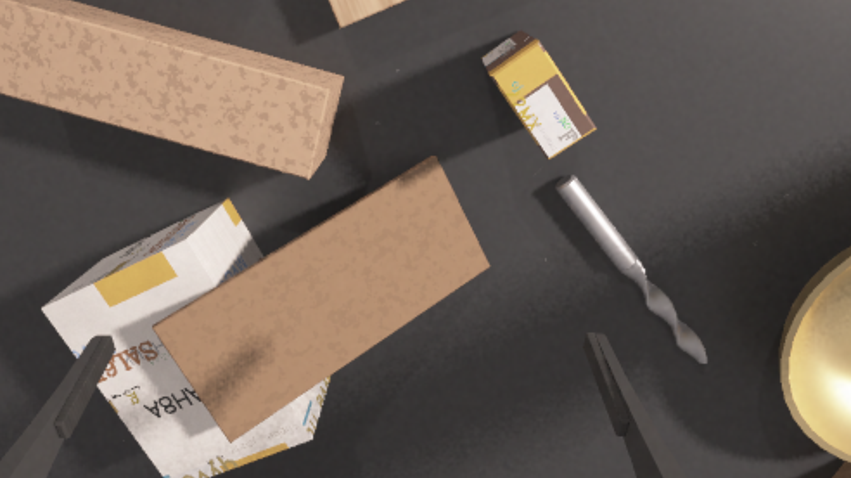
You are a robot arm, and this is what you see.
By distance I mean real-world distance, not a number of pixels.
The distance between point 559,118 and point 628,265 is 9 centimeters.
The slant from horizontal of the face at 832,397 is 44 degrees.
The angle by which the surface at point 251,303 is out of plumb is 62 degrees.
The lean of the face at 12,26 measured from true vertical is 90 degrees.
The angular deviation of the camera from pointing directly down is 22 degrees.
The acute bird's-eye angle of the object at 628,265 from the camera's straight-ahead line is 43 degrees.
